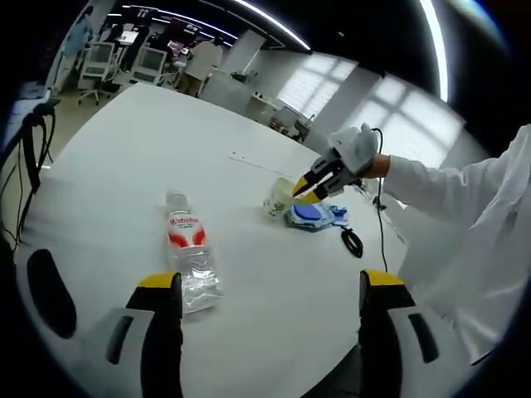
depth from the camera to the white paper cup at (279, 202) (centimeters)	36.5
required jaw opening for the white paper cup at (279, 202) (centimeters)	5.3
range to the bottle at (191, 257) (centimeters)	17.0
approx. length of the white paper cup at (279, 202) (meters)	0.092
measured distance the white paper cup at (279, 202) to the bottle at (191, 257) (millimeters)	228
